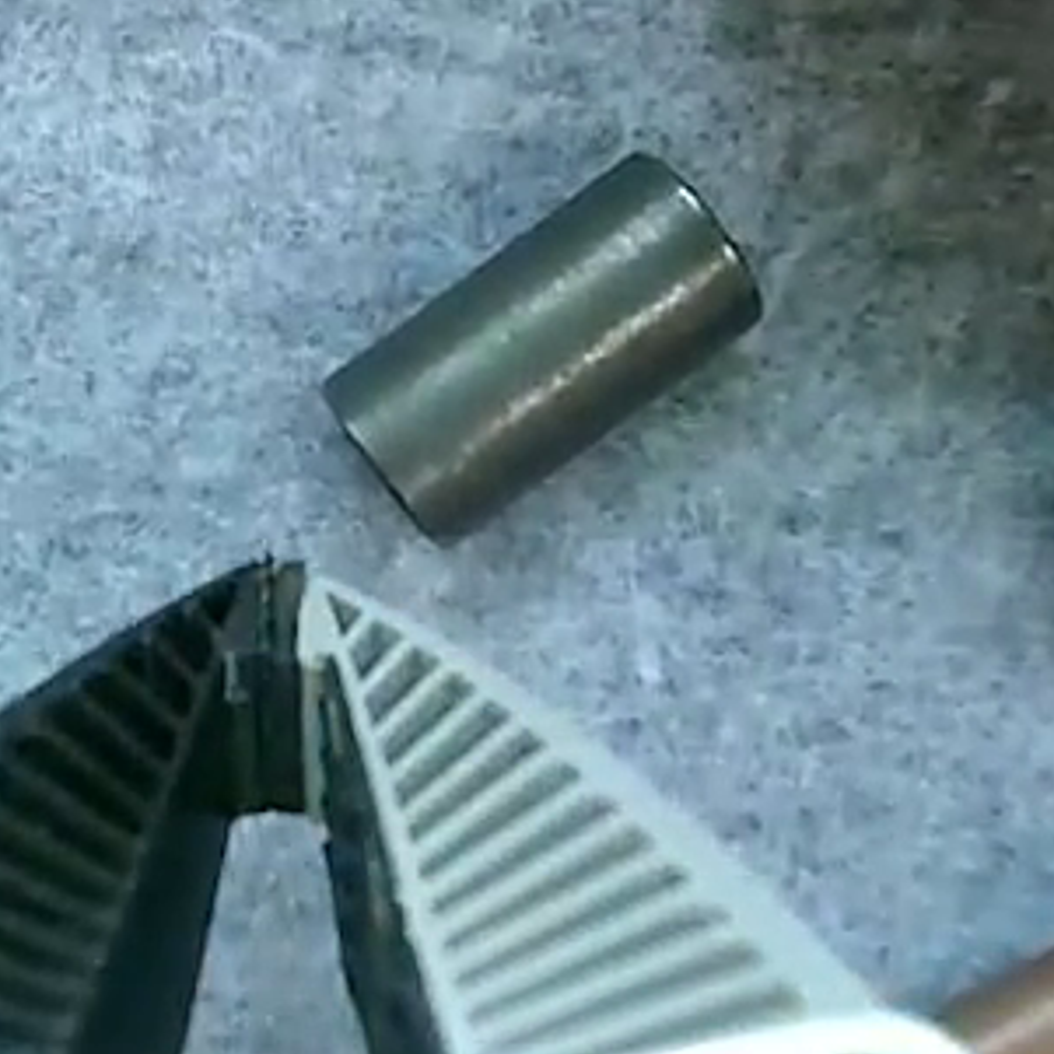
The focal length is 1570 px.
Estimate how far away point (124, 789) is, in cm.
10.1
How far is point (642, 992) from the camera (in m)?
0.082
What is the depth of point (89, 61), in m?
0.142
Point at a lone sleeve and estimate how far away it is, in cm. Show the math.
Position in the image: (548, 348)
Edge pixels: (377, 470), (716, 221)
Size in the image = sqrt((716 - 377)^2 + (470 - 221)^2) = 421 px
Actual size: about 3.3 cm
Depth = focal length * actual size / size in the image = 1570 * 3.3 / 421 = 12.3 cm
